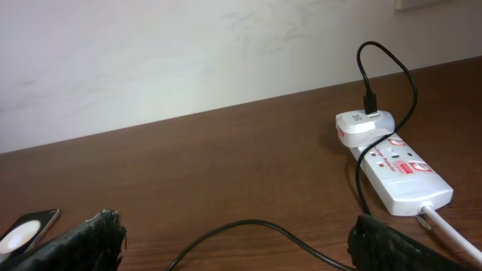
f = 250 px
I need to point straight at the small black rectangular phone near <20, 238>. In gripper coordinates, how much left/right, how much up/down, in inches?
13.1 in to the left / 8.9 in down.
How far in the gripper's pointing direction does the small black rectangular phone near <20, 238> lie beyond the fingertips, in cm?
19.5 cm.
